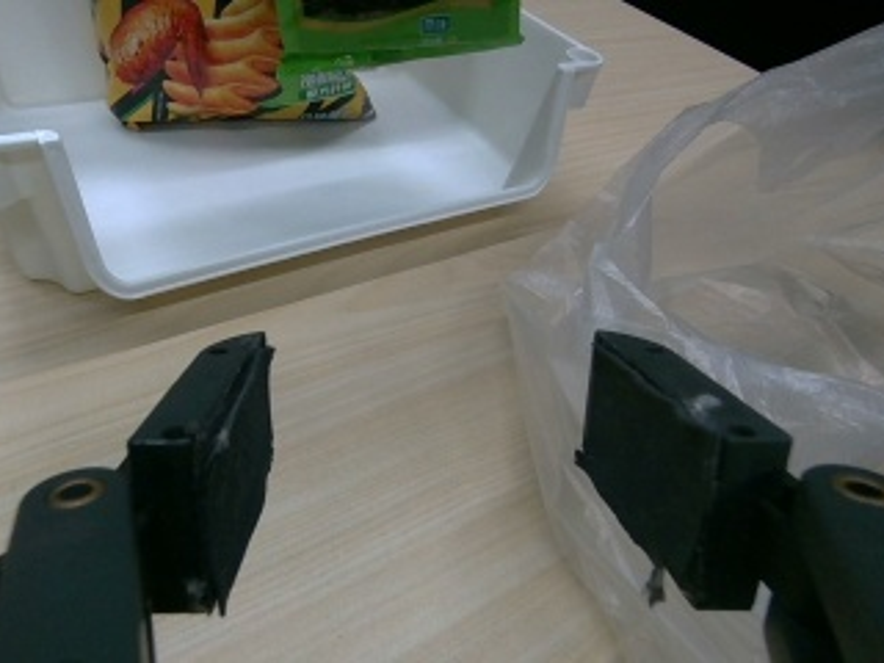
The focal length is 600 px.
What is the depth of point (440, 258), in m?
0.306
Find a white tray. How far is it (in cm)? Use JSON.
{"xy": [133, 214], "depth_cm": 29.2}
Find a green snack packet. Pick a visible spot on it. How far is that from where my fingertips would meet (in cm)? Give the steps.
Where the fingertips would meet: pixel (434, 371), depth ≈ 11.4 cm
Green snack packet: pixel (349, 34), depth ≈ 25.2 cm
Ahead = object depth - fingertip depth = 25.2 - 11.4 = 13.8 cm
Right of the fingertips ≈ -2.4 cm
Down from the fingertips ≈ -13.3 cm
Total distance = sqrt(ahead^2 + right^2 + down^2) = sqrt(13.8^2 + (-2.4)^2 + (-13.3)^2) = 19.3 cm
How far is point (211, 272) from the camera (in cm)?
24.1
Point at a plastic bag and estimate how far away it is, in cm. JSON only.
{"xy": [763, 250], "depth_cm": 32.1}
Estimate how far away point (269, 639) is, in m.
0.173
